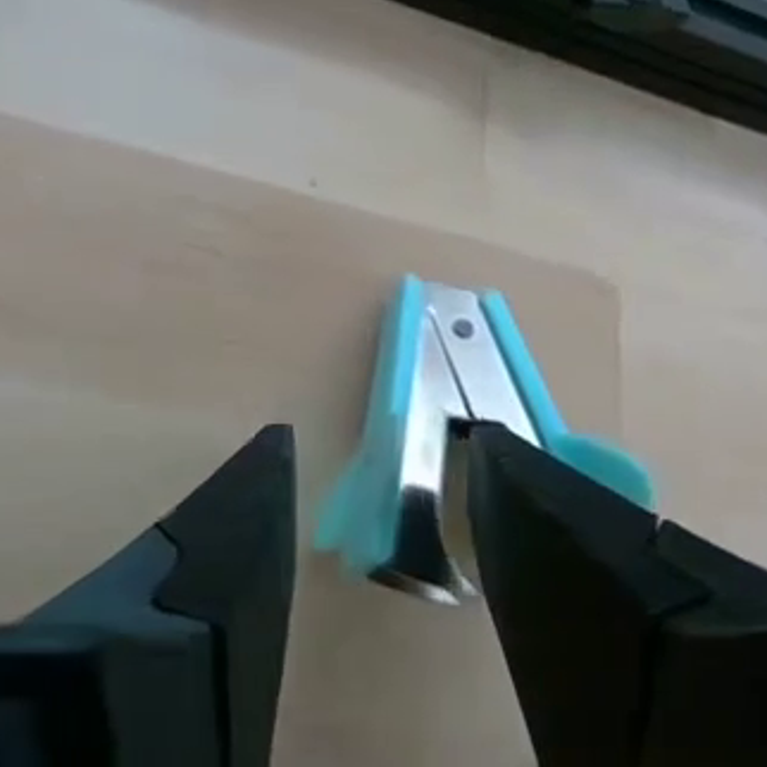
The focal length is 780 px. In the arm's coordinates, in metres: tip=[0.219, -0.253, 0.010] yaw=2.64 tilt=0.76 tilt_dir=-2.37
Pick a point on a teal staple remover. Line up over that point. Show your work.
Teal staple remover: pixel (441, 425)
Going straight down, the gripper lands at: (383, 479)
Error right in the picture ≈ 0.011 m
Error up in the picture ≈ 0.009 m
Picture right, in the arm's axes = (cos(yaw), sin(yaw)) = (cos(2.64), sin(2.64)) = (-0.877, 0.481)
Picture up, in the arm's axes = (-sin(yaw), cos(yaw)) = (-0.481, -0.877)
Move = error right * picture right + error up * picture up = 0.011 * (-0.877, 0.481) + 0.009 * (-0.481, -0.877) = (-0.014, -0.003) m
New position = tip + move = (0.219, -0.253) + (-0.014, -0.003) = (0.205, -0.256) m
Length of the move = sqrt((-0.014)^2 + (-0.003)^2) = 0.014 m
Already lined up (within 0.02 m)? 0.014 < 0.02, so yes
